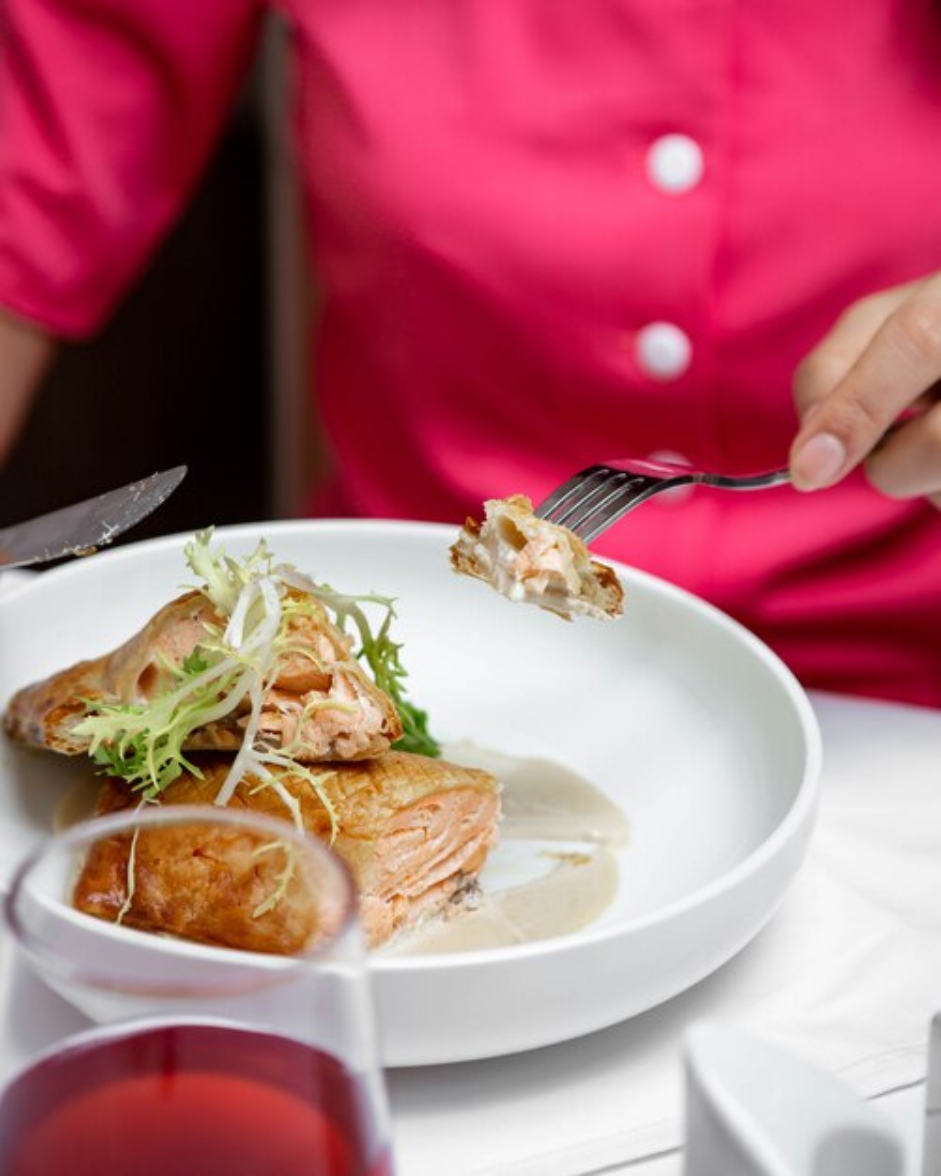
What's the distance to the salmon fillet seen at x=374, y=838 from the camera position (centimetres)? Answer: Estimated at 67.1 cm.
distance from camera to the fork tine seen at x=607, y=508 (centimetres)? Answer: The depth is 73.5 cm.
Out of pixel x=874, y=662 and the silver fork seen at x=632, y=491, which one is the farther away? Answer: Pixel x=874, y=662, I'd say.
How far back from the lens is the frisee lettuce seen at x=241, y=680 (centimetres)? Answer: That's 68.0 cm.
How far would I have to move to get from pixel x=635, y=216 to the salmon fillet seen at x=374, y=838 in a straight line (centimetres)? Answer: About 28.4 cm, straight-line.
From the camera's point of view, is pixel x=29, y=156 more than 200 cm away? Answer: no
